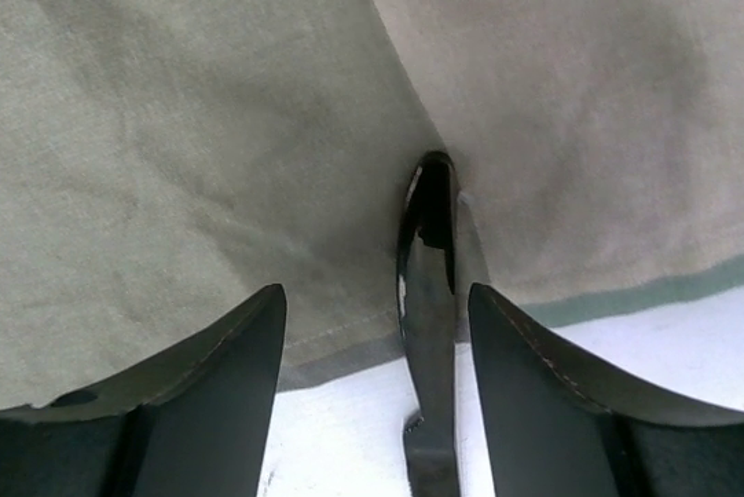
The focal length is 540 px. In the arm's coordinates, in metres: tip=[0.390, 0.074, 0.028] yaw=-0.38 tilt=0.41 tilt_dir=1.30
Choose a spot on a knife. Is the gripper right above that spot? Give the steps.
Knife: at (425, 248)
Spot straight below the gripper: (376, 280)
Offset right in the image: about 0.014 m
Offset up in the image: about 0.013 m
Image right, in the arm's axes = (cos(yaw), sin(yaw)) = (cos(-0.38), sin(-0.38)) = (0.929, -0.371)
Image up, in the arm's axes = (-sin(yaw), cos(yaw)) = (0.371, 0.929)
Move = offset right * image right + offset up * image up = 0.014 * (0.929, -0.371) + 0.013 * (0.371, 0.929) = (0.018, 0.007) m
New position = tip + move = (0.390, 0.074) + (0.018, 0.007) = (0.408, 0.081) m
Distance to move = sqrt(0.018^2 + 0.007^2) = 0.019 m
Lined up (within 0.02 m)? 0.019 < 0.02, so yes
